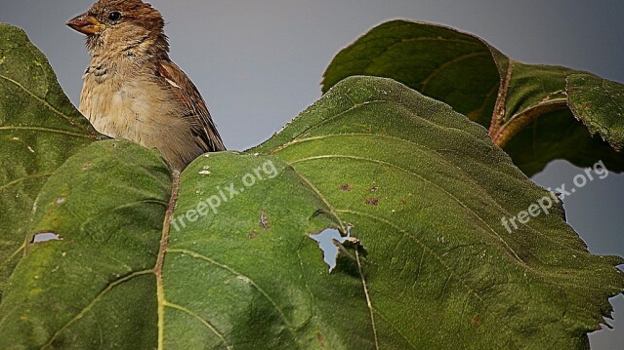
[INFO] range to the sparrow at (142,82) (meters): 0.57
